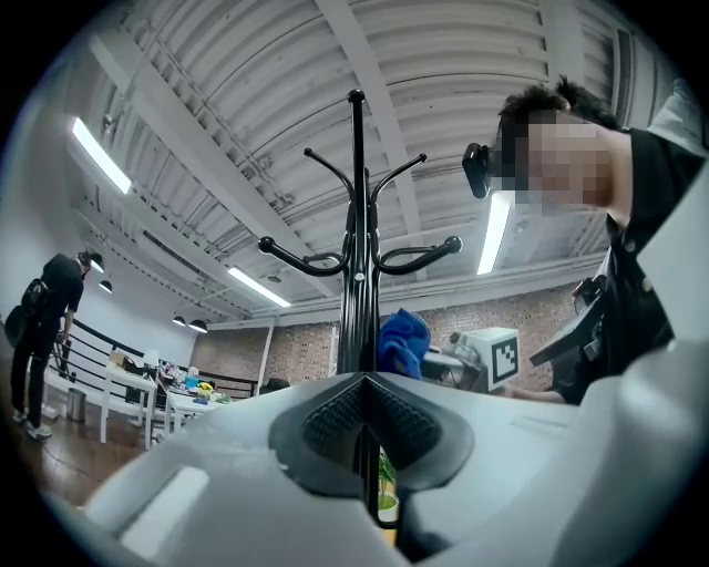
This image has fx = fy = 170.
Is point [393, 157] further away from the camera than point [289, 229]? No.
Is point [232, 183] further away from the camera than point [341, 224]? No.
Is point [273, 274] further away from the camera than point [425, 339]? Yes.
